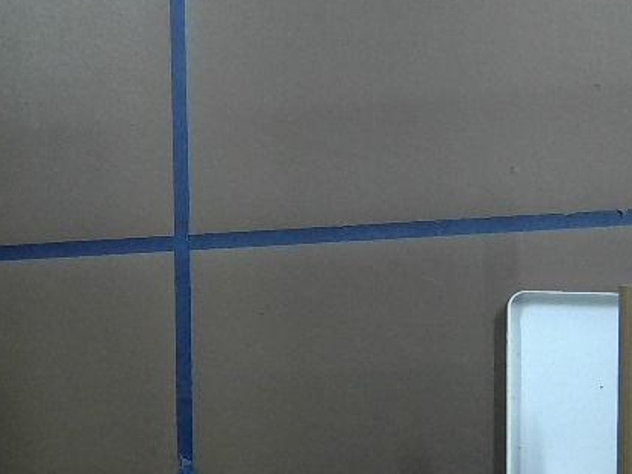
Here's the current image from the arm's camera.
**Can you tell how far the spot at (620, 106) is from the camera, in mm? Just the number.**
416

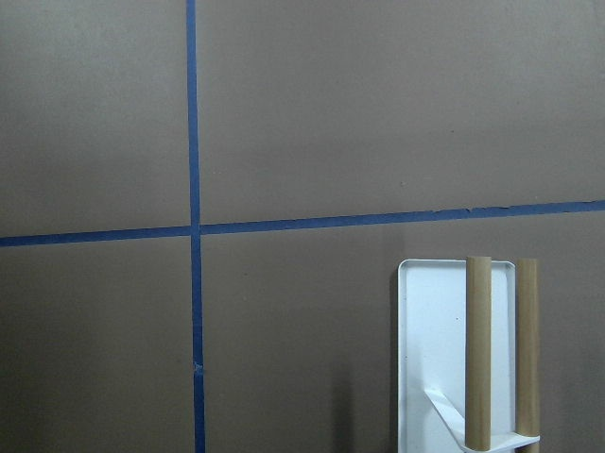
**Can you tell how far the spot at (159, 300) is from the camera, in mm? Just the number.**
434

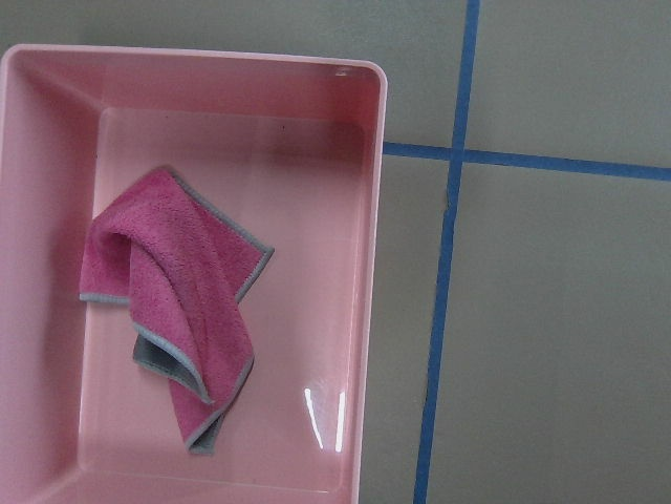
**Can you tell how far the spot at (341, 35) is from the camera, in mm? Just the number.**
398

